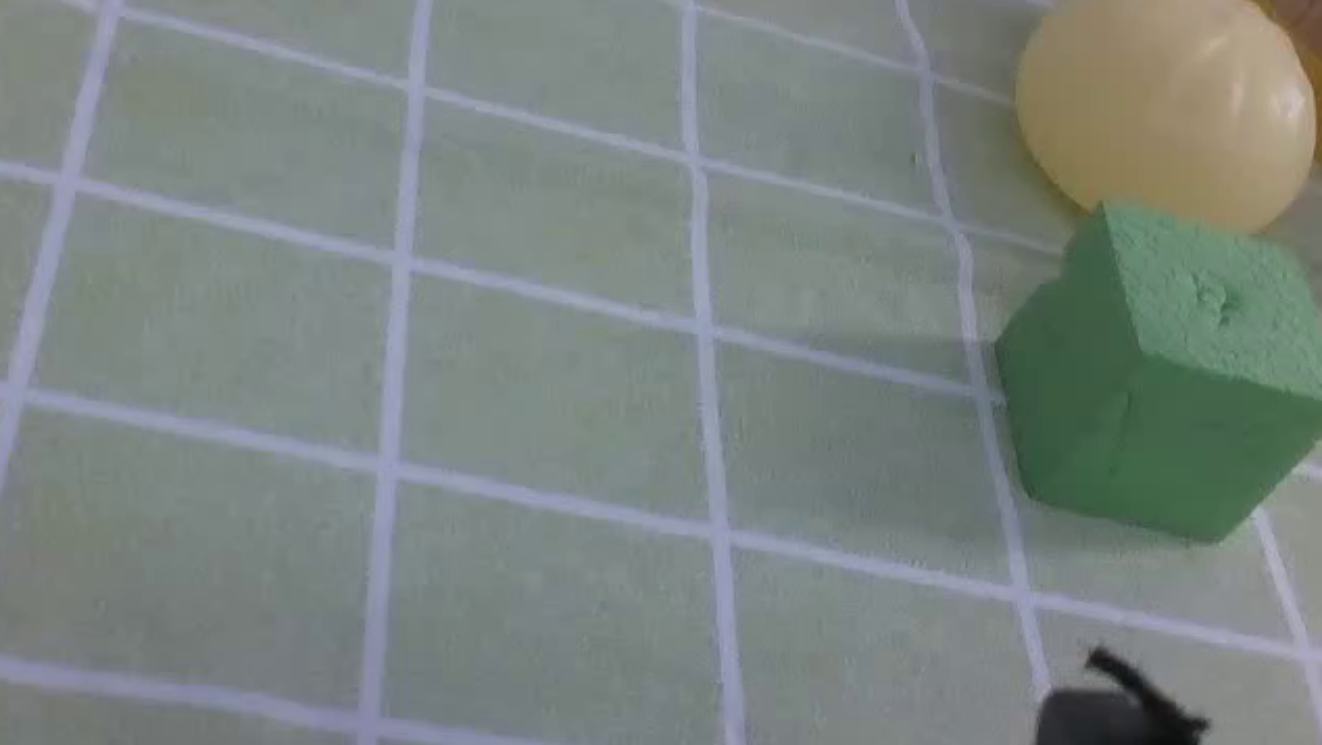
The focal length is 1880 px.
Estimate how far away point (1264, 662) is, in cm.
27.3
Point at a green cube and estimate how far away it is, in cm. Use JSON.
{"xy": [1172, 370], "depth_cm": 26.0}
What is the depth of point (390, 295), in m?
0.260
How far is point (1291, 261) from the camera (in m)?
0.284
